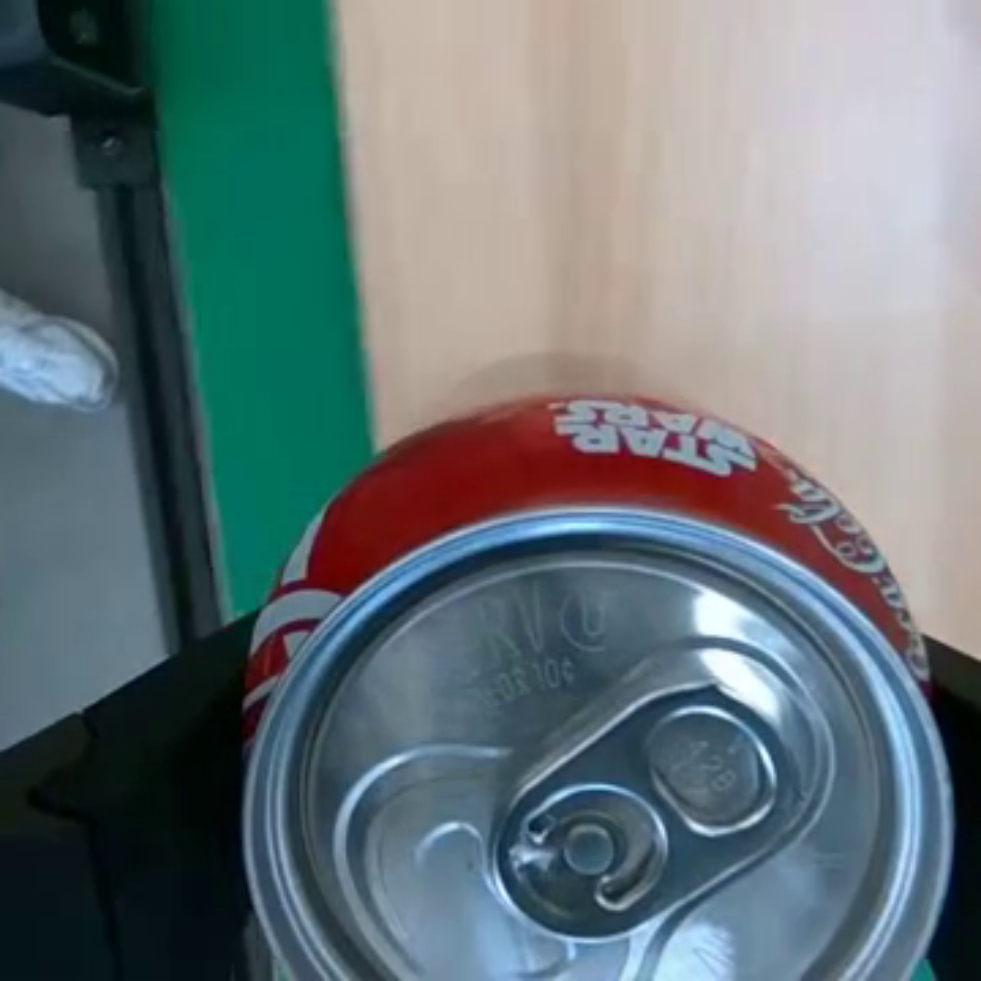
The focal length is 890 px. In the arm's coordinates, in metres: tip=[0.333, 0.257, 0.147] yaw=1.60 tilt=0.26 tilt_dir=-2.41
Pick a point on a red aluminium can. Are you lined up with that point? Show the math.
Red aluminium can: at (598, 715)
Spot straight below the gripper: (563, 646)
Gap right in the picture ≈ 0.006 m
Gap up in the picture ≈ 0.008 m, ignoring height (the point only appears below the landing spot because of the viewpoint)
Picture right, in the arm's axes = (cos(yaw), sin(yaw)) = (cos(1.60), sin(1.60)) = (-0.029, 1.000)
Picture up, in the arm's axes = (-sin(yaw), cos(yaw)) = (-1.000, -0.029)
Move = gap right × picture right + gap up × picture up = 0.006 × (-0.029, 1.000) + 0.008 × (-1.000, -0.029) = (-0.008, 0.006) m
New position = tip + move = (0.333, 0.257) + (-0.008, 0.006) = (0.325, 0.263) m
Length of the move = √((-0.008)² + 0.006²) = 0.010 m
Lined up (within 0.02 m)? 0.010 < 0.02, so yes
